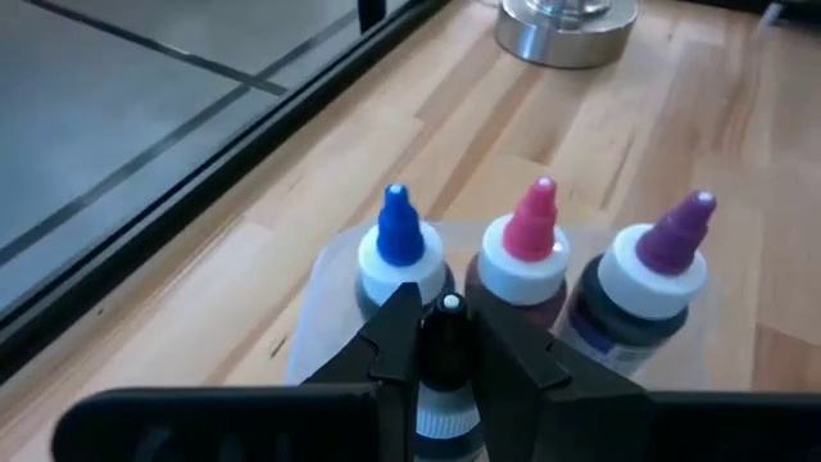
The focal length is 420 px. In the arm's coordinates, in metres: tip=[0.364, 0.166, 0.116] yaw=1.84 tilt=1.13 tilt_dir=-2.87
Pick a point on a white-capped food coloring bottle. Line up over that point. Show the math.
White-capped food coloring bottle: pixel (447, 340)
Spot straight below the gripper: (451, 308)
Gap right in the image ≈ -0.003 m
Gap up in the image ≈ -0.015 m
Image right, in the arm's axes = (cos(yaw), sin(yaw)) = (cos(1.84), sin(1.84)) = (-0.266, 0.964)
Image up, in the arm's axes = (-sin(yaw), cos(yaw)) = (-0.964, -0.266)
Move = gap right × image right + gap up × image up = -0.003 × (-0.266, 0.964) + (-0.015) × (-0.964, -0.266) = (0.015, 0.001) m
Goal = tip + move = (0.364, 0.166) + (0.015, 0.001) = (0.379, 0.167) m
Length of the move = √(0.015² + 0.001²) = 0.015 m
Lined up already (within 0.02 m)? 0.015 < 0.02, so yes
